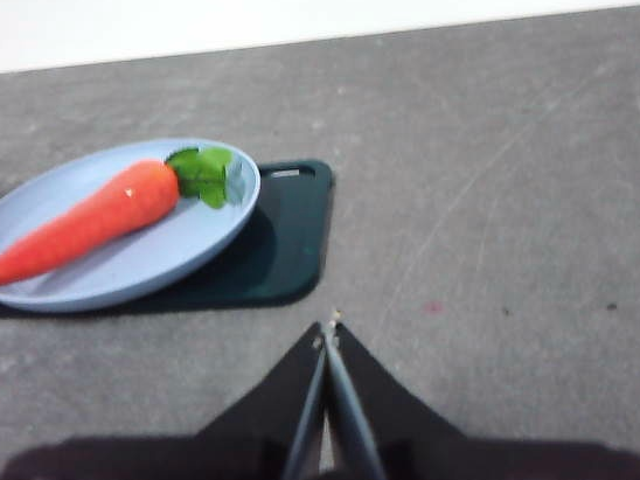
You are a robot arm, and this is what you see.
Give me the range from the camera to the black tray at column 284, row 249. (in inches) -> 13.5 inches.
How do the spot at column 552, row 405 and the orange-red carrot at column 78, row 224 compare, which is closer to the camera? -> The spot at column 552, row 405.
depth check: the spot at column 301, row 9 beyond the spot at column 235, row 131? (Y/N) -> Y.
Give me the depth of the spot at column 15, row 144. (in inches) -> 22.2 inches.
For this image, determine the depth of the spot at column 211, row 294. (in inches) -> 12.5 inches.
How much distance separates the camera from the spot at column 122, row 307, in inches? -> 12.9 inches.
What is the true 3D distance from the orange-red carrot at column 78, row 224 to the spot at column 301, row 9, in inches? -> 19.4 inches.
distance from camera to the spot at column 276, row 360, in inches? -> 10.9 inches.
